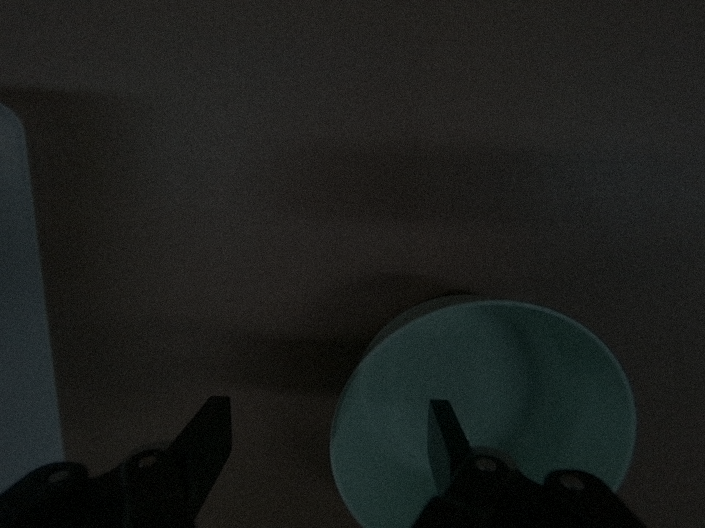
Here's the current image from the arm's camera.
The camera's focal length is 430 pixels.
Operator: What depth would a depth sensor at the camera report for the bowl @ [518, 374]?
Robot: roughly 20.7 cm
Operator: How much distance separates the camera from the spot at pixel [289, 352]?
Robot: roughly 20.2 cm
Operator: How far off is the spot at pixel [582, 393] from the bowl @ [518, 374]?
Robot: roughly 2.9 cm
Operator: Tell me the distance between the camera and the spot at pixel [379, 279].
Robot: roughly 19.6 cm
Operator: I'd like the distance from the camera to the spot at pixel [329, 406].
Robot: roughly 21.0 cm
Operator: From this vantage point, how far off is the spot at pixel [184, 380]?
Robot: roughly 20.3 cm
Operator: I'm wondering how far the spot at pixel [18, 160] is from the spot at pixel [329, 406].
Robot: roughly 17.4 cm
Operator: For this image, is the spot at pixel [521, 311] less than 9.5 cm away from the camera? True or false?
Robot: false
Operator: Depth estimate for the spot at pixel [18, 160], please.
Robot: roughly 17.6 cm
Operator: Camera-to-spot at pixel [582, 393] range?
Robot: roughly 18.7 cm
